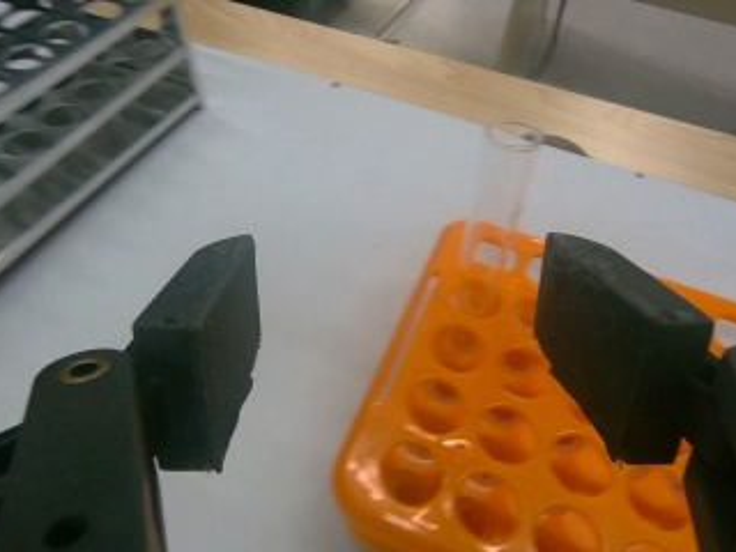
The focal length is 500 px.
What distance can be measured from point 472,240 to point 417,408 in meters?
0.071

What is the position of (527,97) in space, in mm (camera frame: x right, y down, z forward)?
(120, -134, 376)

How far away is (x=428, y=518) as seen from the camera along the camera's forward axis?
0.137 meters

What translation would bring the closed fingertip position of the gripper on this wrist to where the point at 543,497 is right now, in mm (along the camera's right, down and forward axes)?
(42, 56, 28)

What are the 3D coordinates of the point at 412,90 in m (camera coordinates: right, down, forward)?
(0.033, -0.139, 0.374)

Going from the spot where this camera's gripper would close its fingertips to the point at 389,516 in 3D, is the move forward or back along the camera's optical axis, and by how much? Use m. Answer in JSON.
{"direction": "forward", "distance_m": 0.025}

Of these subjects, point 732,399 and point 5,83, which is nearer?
point 732,399

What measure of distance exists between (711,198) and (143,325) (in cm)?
32.0

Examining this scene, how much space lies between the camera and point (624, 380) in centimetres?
7.6

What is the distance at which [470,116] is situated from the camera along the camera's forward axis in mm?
359

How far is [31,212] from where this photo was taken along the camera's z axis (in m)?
0.234

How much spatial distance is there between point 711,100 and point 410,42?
3.175ft

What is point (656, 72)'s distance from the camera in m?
1.638

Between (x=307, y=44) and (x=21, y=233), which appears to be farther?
(x=307, y=44)

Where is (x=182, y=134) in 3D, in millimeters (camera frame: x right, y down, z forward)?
(-113, -86, 302)

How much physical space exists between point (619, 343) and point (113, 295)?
0.221 metres

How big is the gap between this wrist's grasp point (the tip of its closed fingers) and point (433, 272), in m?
0.078

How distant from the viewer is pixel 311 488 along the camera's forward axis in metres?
0.185

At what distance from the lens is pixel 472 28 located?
1772mm

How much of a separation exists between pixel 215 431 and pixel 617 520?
0.120 meters

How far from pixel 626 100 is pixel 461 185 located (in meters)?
1.528

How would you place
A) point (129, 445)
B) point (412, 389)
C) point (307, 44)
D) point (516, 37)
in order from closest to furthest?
1. point (129, 445)
2. point (412, 389)
3. point (307, 44)
4. point (516, 37)

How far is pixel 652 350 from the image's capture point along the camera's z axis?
0.234 ft

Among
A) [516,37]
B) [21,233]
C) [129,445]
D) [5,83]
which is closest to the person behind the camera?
[129,445]

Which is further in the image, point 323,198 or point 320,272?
point 323,198

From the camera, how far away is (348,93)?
334 millimetres

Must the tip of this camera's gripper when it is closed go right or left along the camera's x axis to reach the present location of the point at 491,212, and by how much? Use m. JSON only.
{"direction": "right", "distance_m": 0.028}
